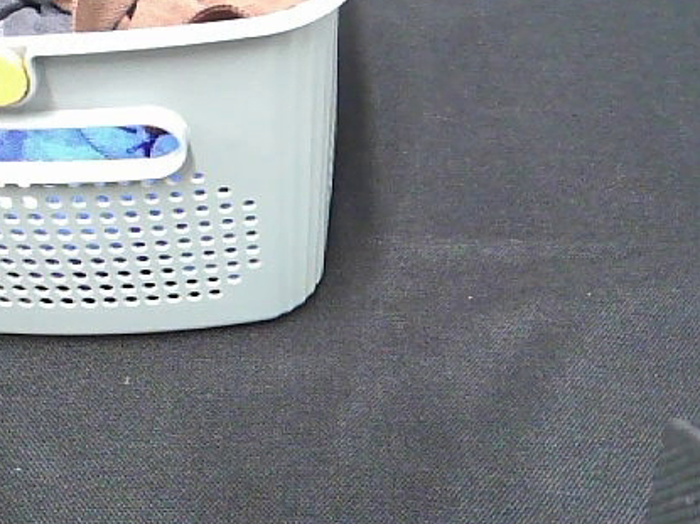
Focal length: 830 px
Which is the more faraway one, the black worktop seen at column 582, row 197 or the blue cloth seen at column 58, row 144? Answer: black worktop
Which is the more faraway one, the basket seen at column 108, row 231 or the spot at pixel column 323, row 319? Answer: spot at pixel column 323, row 319
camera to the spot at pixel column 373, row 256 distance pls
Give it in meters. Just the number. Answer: 0.476
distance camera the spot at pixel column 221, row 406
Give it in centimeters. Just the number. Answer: 40.9
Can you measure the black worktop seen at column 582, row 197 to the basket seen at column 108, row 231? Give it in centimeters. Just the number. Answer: 28.8
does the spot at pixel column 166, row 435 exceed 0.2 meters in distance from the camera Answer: Yes
